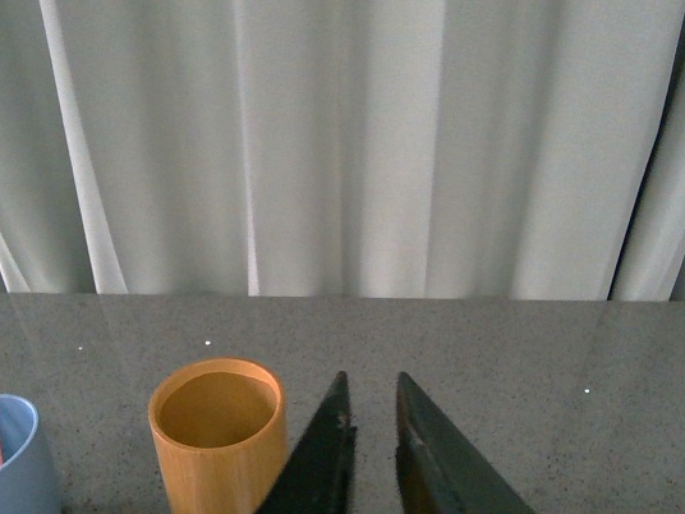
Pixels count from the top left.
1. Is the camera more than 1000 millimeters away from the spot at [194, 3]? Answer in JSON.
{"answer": false}
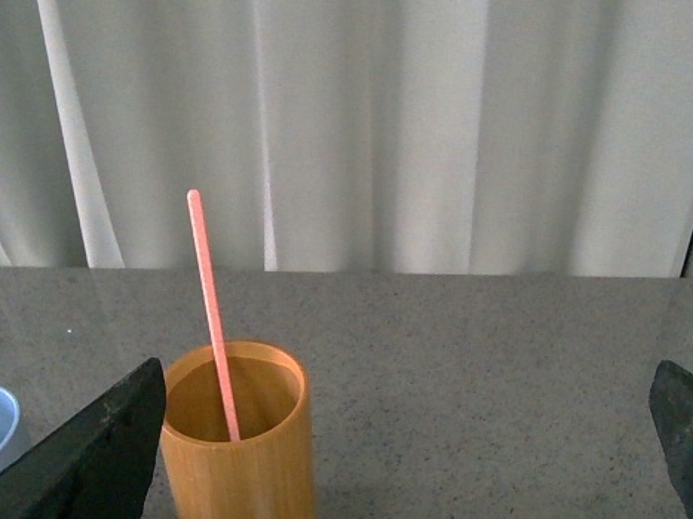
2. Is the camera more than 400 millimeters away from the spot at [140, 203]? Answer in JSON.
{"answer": true}
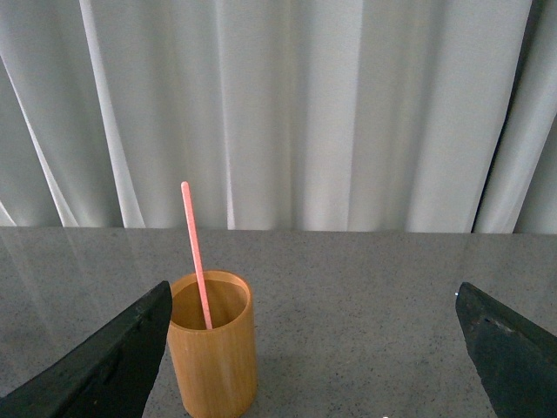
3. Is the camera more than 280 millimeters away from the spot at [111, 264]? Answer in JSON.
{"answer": true}
